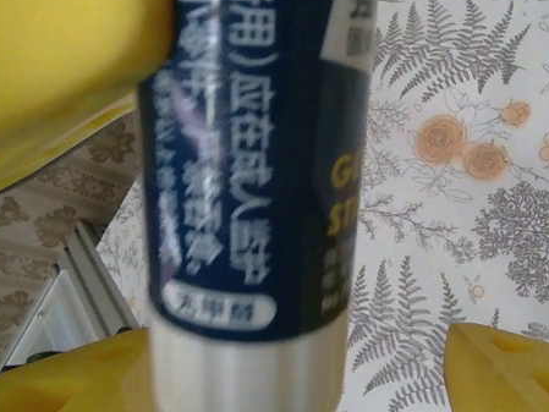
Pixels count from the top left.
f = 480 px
Find the offset of the glue stick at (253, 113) from the fingertip point, expressed in the gripper frame.
0.006m to the left / 0.058m up / 0.030m back

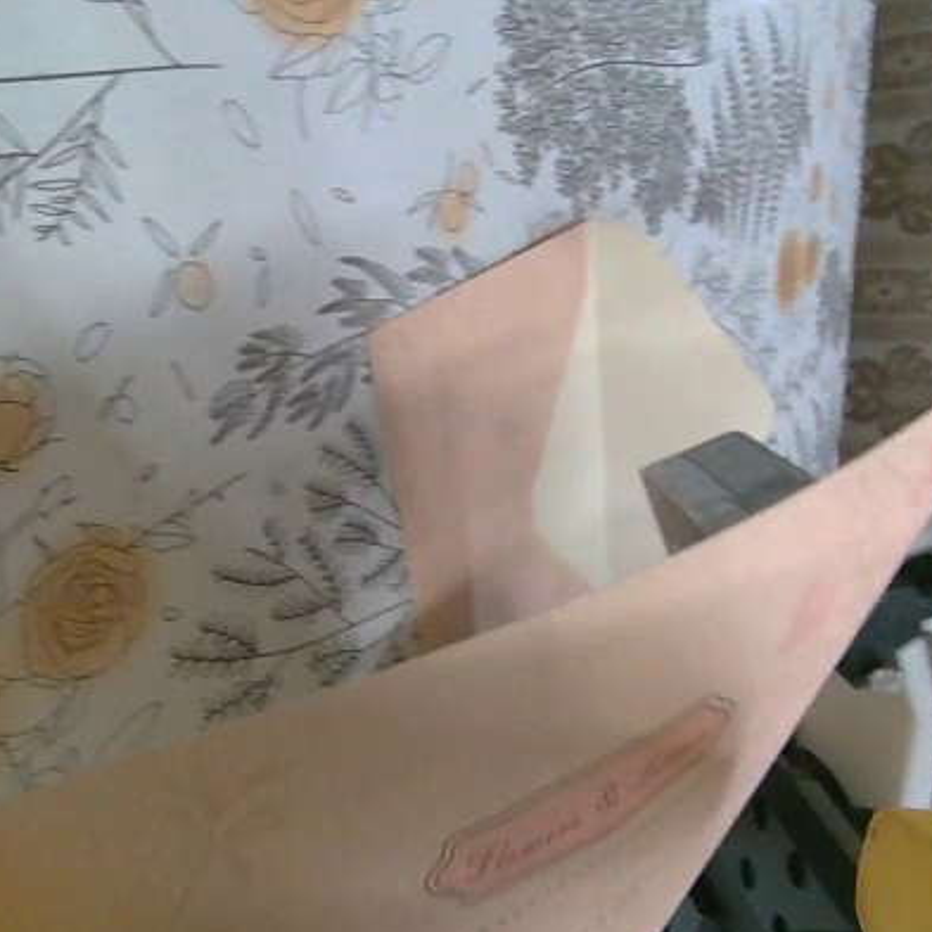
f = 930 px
Find the offset of the salmon-pink envelope at (399, 881) from the fingertip point, expressed in the gripper frame.
0.002m to the right / 0.007m down / 0.004m forward

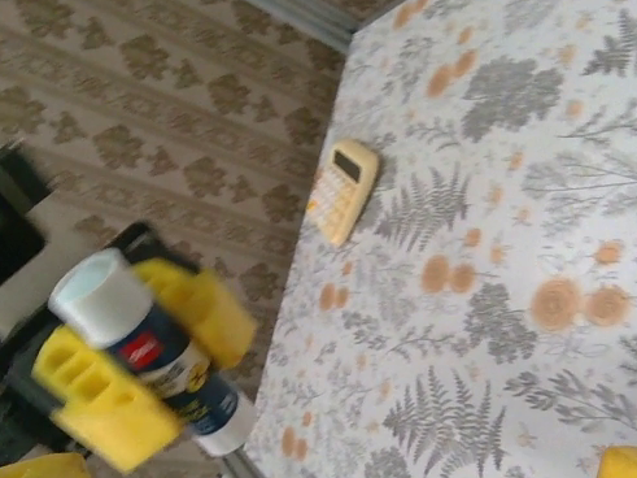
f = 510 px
Find the offset of the cylindrical glue stick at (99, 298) from the fingertip point, expressed in the gripper frame.
0.072m to the left / 0.003m up / 0.066m forward

